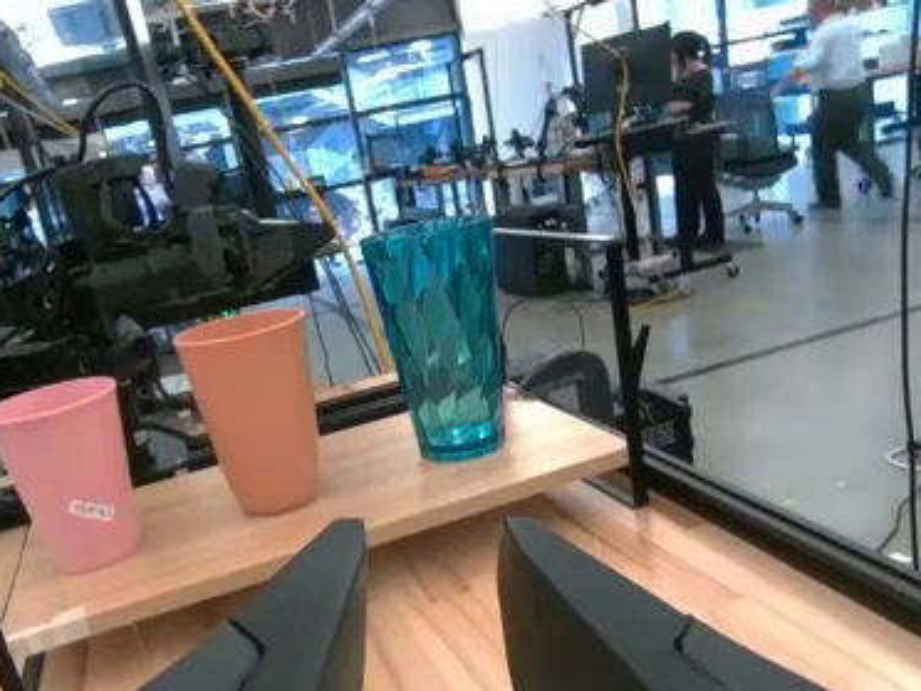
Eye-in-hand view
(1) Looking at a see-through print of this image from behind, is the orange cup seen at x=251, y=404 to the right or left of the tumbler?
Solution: right
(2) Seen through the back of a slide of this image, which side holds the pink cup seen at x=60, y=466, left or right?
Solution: right
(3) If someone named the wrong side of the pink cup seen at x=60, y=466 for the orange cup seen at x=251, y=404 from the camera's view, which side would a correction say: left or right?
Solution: right
